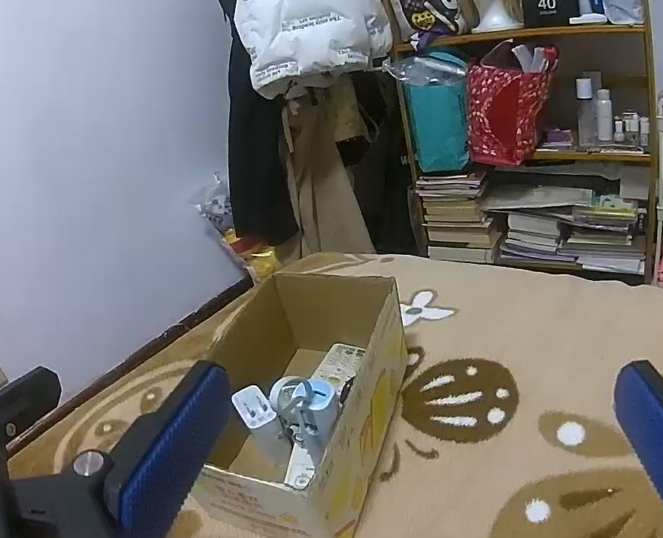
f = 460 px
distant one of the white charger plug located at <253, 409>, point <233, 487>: the white charger plug located at <253, 409>
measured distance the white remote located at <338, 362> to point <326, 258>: 39.3 cm
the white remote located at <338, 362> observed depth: 46.6 cm
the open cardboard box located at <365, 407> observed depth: 36.2 cm
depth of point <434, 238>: 135.6 cm
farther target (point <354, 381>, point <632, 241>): point <632, 241>
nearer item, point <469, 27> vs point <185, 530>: point <185, 530>
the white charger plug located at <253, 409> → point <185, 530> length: 14.0 cm
